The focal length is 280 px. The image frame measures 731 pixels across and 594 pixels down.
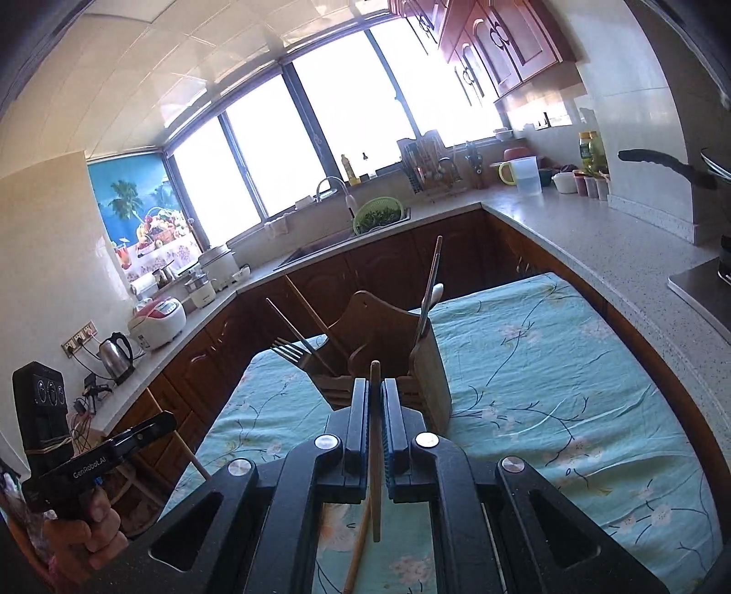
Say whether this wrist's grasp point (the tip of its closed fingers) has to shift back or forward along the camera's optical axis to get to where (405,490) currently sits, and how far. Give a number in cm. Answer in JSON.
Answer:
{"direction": "back", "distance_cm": 6.3}

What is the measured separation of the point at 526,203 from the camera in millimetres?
829

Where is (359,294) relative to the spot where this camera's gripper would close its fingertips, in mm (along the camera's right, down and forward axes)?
(-14, -56, 171)

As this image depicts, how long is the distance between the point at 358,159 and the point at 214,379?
1828mm

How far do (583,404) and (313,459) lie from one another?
1.026 feet

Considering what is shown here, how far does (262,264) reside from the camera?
2.19 m

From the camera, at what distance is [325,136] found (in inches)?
74.65

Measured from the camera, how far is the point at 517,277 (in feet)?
2.96

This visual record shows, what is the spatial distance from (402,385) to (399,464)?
7.38 inches

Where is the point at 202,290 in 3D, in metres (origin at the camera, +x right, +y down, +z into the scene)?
(-1.011, -0.137, 1.471)

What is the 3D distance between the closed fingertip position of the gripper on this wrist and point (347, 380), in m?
0.17

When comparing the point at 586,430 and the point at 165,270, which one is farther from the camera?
the point at 165,270

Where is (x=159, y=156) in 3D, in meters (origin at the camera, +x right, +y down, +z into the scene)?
(-1.935, -1.430, 1.723)

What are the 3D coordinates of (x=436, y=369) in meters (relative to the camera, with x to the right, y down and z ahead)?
(0.069, 0.059, 0.287)

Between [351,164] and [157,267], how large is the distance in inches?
64.92

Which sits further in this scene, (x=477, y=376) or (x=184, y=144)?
(x=184, y=144)

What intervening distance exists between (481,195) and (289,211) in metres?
1.59

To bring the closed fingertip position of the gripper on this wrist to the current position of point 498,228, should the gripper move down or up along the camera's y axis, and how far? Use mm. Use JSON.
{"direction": "up", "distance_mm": 372}

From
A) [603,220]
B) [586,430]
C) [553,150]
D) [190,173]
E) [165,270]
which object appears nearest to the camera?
[586,430]

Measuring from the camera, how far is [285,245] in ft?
7.24

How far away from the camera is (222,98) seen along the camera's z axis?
1.59m

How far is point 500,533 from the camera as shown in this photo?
50 millimetres

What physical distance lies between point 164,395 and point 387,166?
1.99 metres

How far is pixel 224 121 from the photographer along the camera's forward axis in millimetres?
1760

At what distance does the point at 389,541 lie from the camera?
0.21 m

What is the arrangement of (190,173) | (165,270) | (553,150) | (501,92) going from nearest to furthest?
(501,92), (553,150), (165,270), (190,173)

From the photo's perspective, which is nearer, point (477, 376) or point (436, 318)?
point (477, 376)
